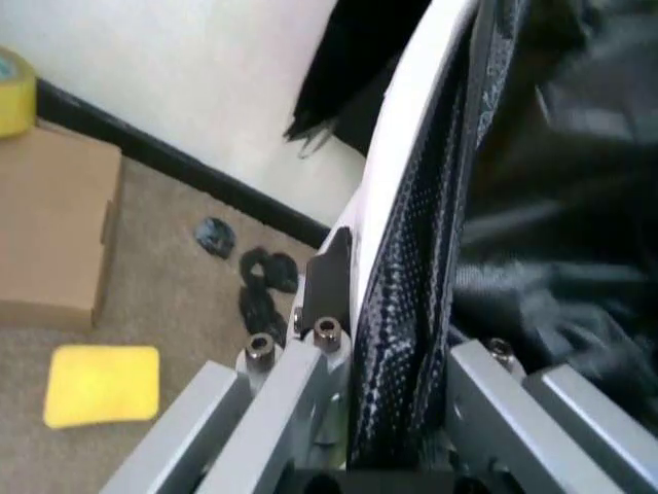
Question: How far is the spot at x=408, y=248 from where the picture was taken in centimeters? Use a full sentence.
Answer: Seen from the camera, the spot at x=408, y=248 lies at a depth of 8.3 cm.

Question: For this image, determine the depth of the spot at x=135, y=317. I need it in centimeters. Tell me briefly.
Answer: The spot at x=135, y=317 sits 45.3 cm from the camera.

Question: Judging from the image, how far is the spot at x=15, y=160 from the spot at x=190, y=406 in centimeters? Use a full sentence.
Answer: The actual distance between the spot at x=15, y=160 and the spot at x=190, y=406 is close to 45.6 cm.

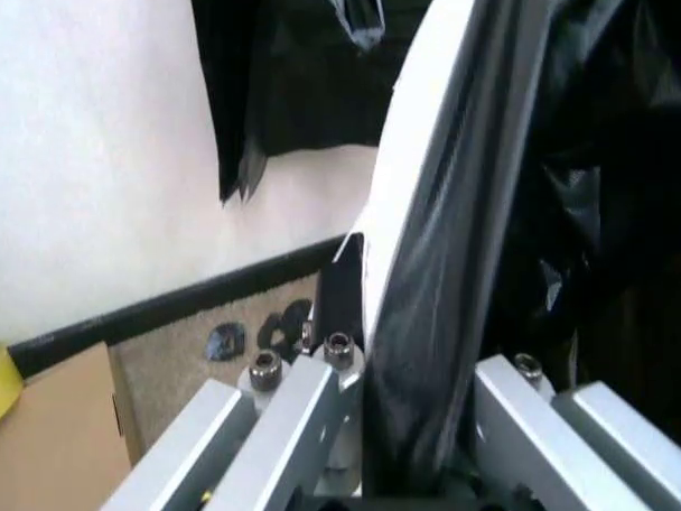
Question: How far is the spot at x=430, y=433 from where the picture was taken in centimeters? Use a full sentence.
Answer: Seen from the camera, the spot at x=430, y=433 lies at a depth of 8.6 cm.

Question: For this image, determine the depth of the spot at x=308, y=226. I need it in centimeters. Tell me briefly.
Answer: The spot at x=308, y=226 sits 59.2 cm from the camera.

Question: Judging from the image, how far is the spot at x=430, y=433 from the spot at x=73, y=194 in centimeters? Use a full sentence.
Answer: The actual distance between the spot at x=430, y=433 and the spot at x=73, y=194 is close to 46.0 cm.

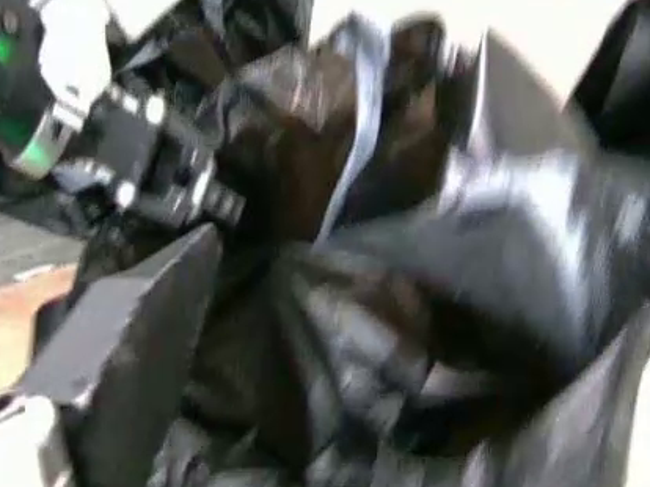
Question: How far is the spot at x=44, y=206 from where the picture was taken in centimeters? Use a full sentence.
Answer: Seen from the camera, the spot at x=44, y=206 lies at a depth of 77.3 cm.

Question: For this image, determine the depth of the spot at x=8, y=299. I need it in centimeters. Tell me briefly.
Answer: The spot at x=8, y=299 sits 70.0 cm from the camera.

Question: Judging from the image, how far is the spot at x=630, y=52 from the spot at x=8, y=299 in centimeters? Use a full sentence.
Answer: The actual distance between the spot at x=630, y=52 and the spot at x=8, y=299 is close to 74.0 cm.

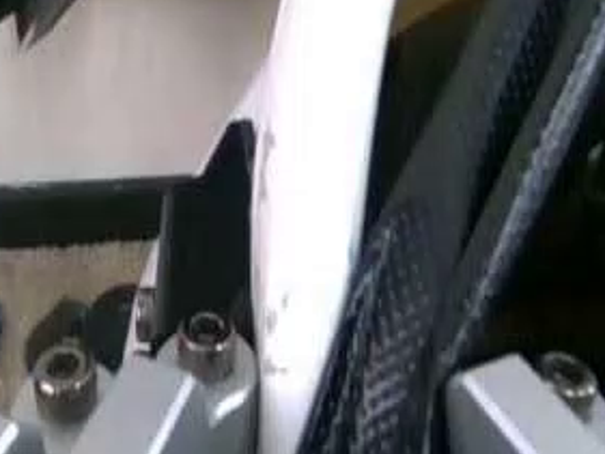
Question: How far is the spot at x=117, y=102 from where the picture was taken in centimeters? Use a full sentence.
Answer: Seen from the camera, the spot at x=117, y=102 lies at a depth of 47.4 cm.

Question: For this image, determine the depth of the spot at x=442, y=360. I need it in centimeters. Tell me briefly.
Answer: The spot at x=442, y=360 sits 8.8 cm from the camera.

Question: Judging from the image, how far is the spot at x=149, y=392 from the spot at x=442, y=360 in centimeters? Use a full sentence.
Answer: The actual distance between the spot at x=149, y=392 and the spot at x=442, y=360 is close to 3.5 cm.

